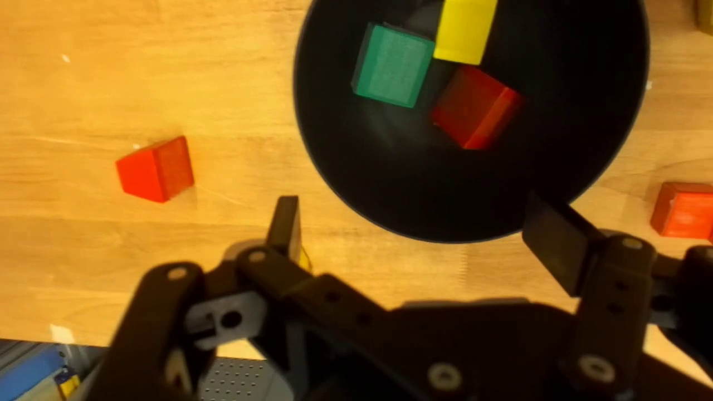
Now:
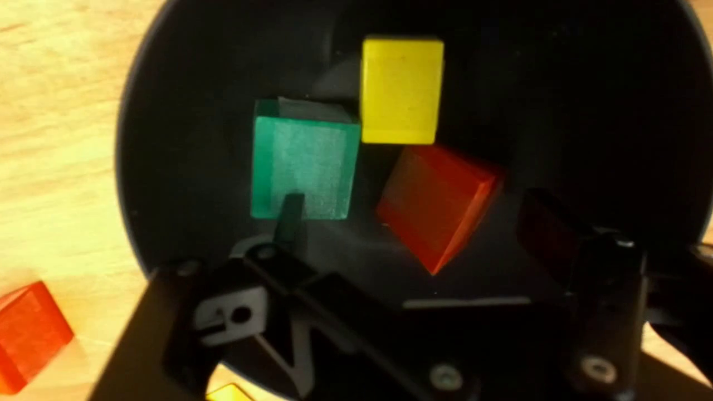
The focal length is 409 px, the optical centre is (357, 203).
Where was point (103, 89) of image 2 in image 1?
[268, 3]
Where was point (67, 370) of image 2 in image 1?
[181, 209]
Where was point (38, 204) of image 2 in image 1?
[200, 78]
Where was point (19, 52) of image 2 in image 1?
out of view
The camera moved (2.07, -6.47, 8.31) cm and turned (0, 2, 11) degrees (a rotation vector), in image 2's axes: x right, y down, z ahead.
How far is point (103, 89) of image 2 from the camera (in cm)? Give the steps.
Match in image 1: (268, 3)
Lens distortion: small
Without the rotation = (268, 3) rotated by (0, -2, -11) degrees = (216, 23)
Parallax in x = 216 − 103 = 113 px
Pixels from centre = 216 − 357 = -141 px
Depth = (focal length × move right − pixels from centre × move ahead) / parallax = (409 × 2.07 − (-141) × 8.31) / 113 = (846.63 − (-1171.71)) / 113 = 2018.34 / 113 = 17.9 cm
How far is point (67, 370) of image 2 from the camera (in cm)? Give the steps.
Match in image 1: (181, 209)
Lens distortion: small
Without the rotation = (181, 209) rotated by (0, -2, -11) degrees = (168, 244)
Parallax in y = 244 − 370 = -126 px
Pixels from centre = 244 − 203 = 41 px
Depth = (focal length × move down − pixels from centre × move ahead) / parallax = (409 × (-6.47) − 41 × 8.31) / (-126) = (-2646.23 − 340.71) / (-126) = -2986.94 / (-126) = 23.7 cm
